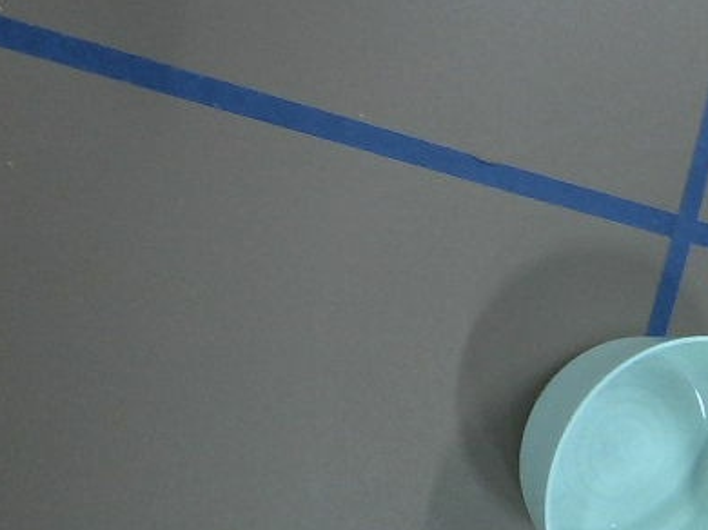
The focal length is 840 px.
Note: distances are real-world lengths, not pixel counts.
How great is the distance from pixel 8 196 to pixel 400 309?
14.7cm

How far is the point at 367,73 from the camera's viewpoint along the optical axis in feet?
1.016

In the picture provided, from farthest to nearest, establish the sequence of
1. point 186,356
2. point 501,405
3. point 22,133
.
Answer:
point 501,405 → point 186,356 → point 22,133

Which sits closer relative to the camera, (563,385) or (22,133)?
(22,133)

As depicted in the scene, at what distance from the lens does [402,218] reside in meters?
0.321

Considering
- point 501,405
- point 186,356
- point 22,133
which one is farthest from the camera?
point 501,405

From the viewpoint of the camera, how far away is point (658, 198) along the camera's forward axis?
347mm

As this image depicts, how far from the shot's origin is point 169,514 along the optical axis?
31.7 cm

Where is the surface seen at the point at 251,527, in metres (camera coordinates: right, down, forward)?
(-0.039, 0.100, 0.326)

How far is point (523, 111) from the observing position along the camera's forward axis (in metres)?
0.327

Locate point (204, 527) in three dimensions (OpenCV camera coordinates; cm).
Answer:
(-5.6, 9.8, 32.1)

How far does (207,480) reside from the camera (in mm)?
319

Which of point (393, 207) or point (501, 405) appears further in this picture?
point (501, 405)

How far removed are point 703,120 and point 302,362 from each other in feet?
0.631

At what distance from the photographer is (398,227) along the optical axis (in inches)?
12.66

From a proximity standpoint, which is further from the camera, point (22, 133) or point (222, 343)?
point (222, 343)

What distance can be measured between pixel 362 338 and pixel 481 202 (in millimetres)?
71

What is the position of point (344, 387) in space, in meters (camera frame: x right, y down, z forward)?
(-0.004, 0.047, 0.326)

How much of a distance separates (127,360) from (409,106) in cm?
13.9

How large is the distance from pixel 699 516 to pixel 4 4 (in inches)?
13.26

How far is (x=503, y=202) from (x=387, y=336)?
70mm

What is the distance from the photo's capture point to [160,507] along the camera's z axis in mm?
316

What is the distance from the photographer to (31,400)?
299mm
